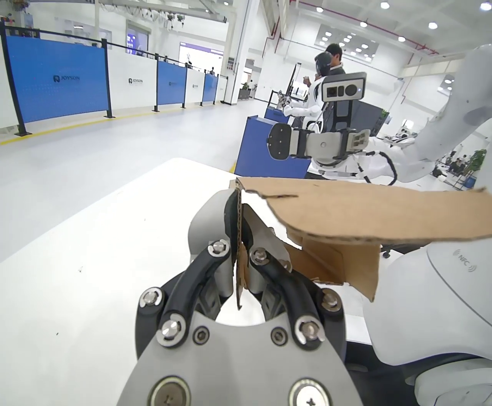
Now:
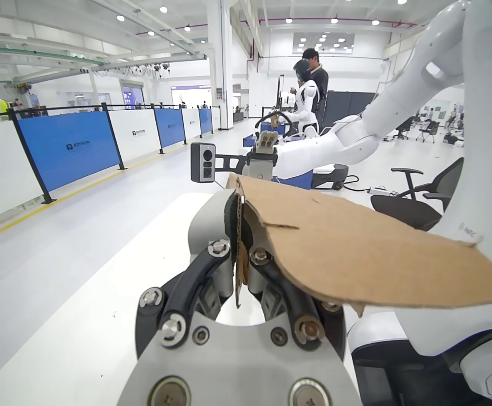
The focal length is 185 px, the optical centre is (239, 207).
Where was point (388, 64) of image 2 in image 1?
[401, 83]
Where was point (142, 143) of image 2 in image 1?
[137, 95]
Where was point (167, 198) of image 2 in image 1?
[153, 161]
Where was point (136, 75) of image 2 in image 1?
[145, 20]
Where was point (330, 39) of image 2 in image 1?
[354, 42]
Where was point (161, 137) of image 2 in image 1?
[159, 93]
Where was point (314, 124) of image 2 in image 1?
[319, 123]
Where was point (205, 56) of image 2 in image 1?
[225, 19]
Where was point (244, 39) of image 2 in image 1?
[269, 13]
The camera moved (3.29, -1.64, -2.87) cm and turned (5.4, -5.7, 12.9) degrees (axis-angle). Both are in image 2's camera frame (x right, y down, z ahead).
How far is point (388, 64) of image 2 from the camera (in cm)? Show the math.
In image 1: (401, 83)
Lens distortion: too large to triangulate
Depth ≈ 570.4 cm
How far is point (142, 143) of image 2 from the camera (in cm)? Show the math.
In image 1: (137, 95)
Lens distortion: small
With the camera's turn undone = (137, 95) rotated by (-5.4, 5.7, -12.9) degrees = (145, 143)
Disparity in x = 145 − 142 = 3 px, too small to triangulate
Depth ≈ 389.4 cm
